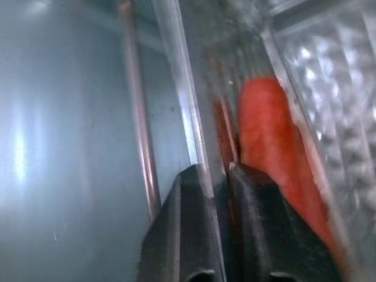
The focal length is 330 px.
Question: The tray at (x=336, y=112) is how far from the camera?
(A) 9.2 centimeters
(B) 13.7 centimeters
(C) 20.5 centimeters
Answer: (C) 20.5 centimeters

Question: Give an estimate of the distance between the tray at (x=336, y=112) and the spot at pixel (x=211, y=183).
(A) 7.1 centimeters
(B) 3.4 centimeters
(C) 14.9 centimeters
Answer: (C) 14.9 centimeters

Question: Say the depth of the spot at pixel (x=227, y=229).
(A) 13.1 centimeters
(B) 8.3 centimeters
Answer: (B) 8.3 centimeters

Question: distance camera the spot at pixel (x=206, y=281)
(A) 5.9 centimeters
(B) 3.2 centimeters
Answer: (A) 5.9 centimeters

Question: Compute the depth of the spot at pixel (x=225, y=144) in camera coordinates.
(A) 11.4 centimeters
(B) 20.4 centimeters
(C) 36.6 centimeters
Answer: (A) 11.4 centimeters

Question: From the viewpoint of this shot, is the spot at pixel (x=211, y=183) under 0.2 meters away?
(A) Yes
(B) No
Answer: (A) Yes

